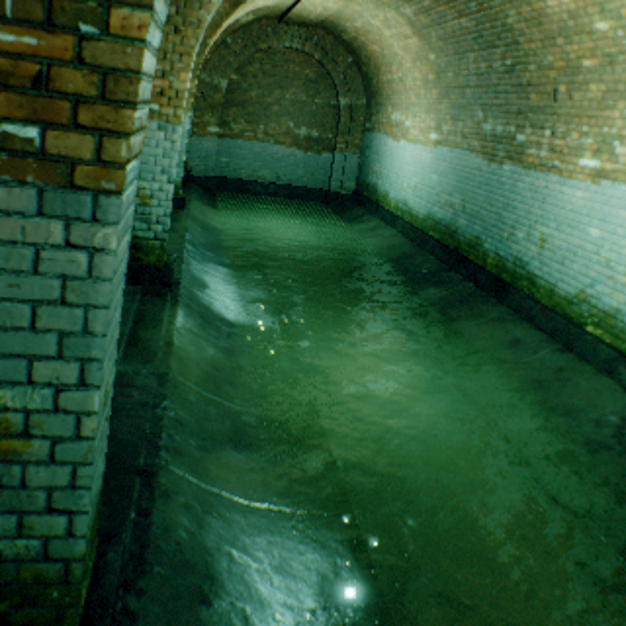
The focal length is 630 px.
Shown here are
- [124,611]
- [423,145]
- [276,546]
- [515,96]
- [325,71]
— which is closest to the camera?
[124,611]

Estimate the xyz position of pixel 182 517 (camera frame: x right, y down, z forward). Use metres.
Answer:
(-0.70, 1.07, 3.59)

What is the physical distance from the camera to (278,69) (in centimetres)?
1599

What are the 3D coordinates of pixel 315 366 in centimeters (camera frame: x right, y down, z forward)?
(4, 53, 678)

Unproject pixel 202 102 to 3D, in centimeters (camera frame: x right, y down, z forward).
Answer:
(-284, -545, 1556)

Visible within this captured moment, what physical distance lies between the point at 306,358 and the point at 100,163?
17.0 feet

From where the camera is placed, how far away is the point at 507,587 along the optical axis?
13.1ft

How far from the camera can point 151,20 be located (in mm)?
1755

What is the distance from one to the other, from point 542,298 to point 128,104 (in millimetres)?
6878

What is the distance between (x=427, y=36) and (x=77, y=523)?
10.1 metres

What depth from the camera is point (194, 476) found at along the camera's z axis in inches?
158

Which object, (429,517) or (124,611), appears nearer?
(124,611)

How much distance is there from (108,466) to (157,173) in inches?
150

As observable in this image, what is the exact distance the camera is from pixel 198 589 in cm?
320

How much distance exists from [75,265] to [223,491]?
243 centimetres

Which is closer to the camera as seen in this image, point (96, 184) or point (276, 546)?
point (96, 184)

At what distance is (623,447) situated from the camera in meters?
5.40

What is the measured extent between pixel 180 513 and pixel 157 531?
0.88 ft

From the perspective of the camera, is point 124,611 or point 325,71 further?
point 325,71

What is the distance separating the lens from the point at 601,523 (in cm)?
453

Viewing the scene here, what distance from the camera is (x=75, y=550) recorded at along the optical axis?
2.32m

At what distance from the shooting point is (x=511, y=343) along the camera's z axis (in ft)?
24.5

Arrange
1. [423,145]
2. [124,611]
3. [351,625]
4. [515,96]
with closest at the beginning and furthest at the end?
[124,611] → [351,625] → [515,96] → [423,145]
